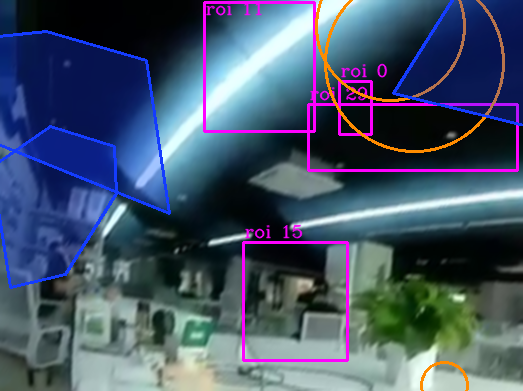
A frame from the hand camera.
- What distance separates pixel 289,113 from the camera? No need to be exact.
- Approximately 3.3 m.
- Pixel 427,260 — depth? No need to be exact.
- Looks like 4.8 m.
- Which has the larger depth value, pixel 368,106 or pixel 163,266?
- Pixel 163,266.
